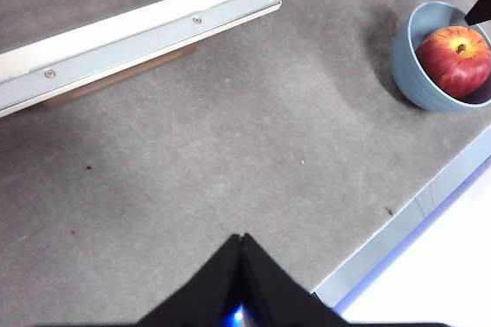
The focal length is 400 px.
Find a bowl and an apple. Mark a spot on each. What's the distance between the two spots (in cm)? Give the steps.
Bowl: at (412, 79), depth ≈ 39.8 cm
Apple: at (453, 60), depth ≈ 39.6 cm
Offset across the image ≈ 4.3 cm
Depth offset = 39.8 − 39.6 = 0.2 cm
Distance = √(offset across the image² + depth offset²) = √(4.3² + 0.2²) = 4.3 cm
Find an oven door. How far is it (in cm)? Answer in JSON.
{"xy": [128, 31], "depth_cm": 29.9}
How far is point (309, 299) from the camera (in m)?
0.09
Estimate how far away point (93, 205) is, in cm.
29.6
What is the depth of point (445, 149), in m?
0.43
